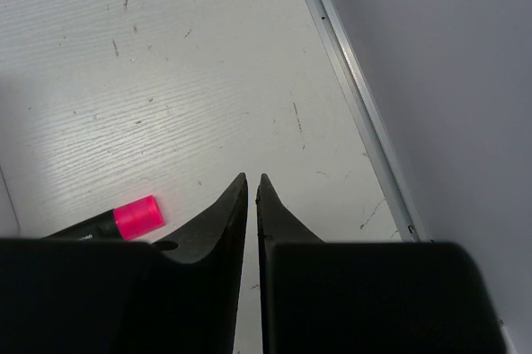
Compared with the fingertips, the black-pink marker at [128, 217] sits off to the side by 10.3 cm left.
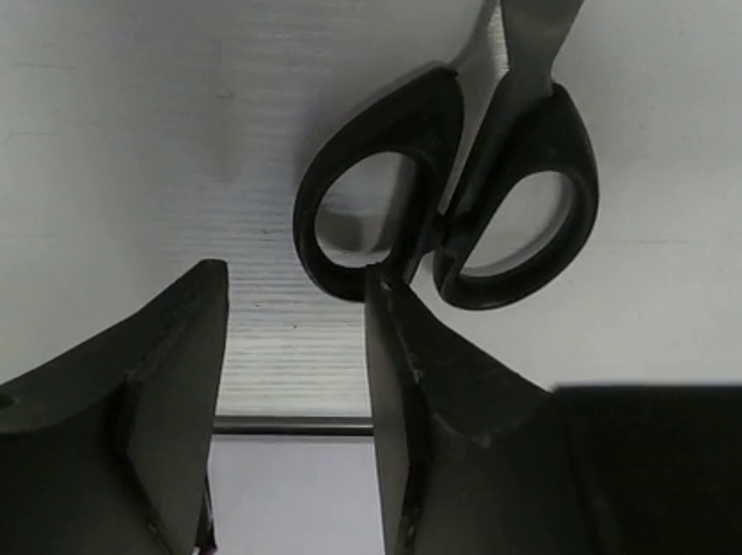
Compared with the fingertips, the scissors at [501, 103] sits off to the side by 3.9 cm right.
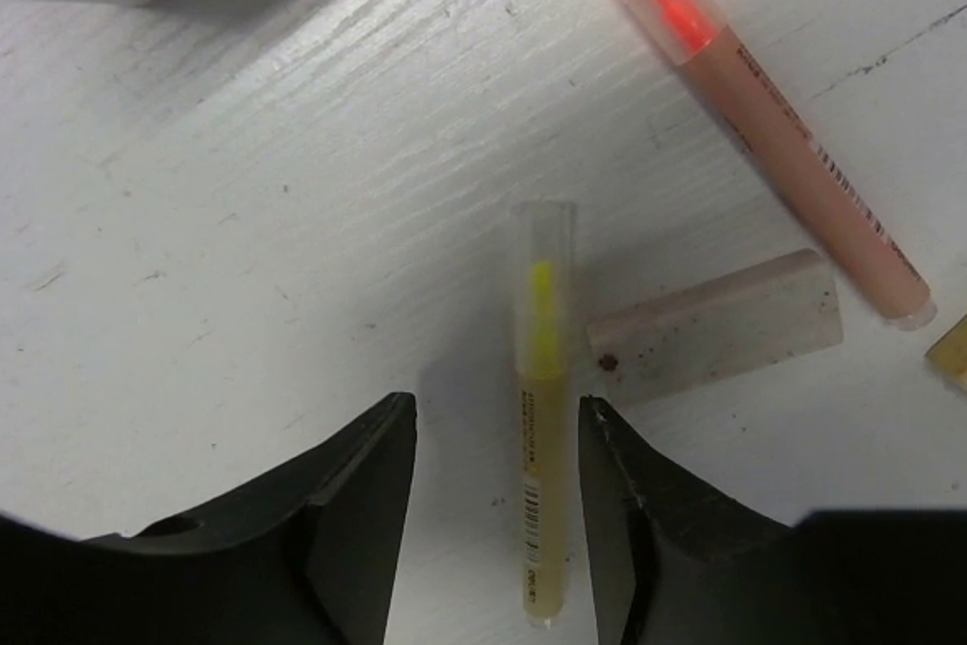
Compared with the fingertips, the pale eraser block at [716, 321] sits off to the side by 4.9 cm right.
